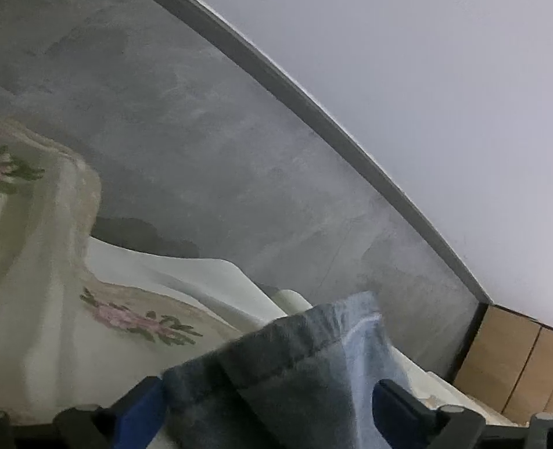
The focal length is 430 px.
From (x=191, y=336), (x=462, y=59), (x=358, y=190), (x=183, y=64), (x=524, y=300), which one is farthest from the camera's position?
(x=524, y=300)

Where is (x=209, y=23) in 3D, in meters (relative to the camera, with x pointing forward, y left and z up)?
(0.650, 0.107, 0.336)

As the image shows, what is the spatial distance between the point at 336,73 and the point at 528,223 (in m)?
0.47

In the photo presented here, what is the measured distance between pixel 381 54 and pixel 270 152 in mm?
326

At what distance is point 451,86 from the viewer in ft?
1.68

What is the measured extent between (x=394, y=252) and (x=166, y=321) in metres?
0.94

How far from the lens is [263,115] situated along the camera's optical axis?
30.94 inches

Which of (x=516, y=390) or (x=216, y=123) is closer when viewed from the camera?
(x=216, y=123)

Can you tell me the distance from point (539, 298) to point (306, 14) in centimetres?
106.1

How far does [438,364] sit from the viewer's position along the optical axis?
1406 mm

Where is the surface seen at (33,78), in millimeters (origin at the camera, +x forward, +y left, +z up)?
(536, 353, 229)

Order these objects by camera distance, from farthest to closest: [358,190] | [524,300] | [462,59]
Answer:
[524,300], [358,190], [462,59]

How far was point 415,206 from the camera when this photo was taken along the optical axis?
1.02 m

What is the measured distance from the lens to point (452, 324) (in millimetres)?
1390

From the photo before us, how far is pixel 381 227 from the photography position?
41.02 inches

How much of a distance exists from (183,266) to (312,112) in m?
0.45

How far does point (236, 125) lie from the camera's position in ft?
2.49

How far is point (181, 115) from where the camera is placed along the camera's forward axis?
69.3 centimetres

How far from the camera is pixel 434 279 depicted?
1238mm

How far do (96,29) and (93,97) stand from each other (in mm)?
112

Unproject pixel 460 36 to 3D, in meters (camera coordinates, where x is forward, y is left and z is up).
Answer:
(0.410, -0.199, 0.214)

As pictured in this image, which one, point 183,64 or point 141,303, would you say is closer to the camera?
point 141,303

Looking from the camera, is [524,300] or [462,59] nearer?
[462,59]
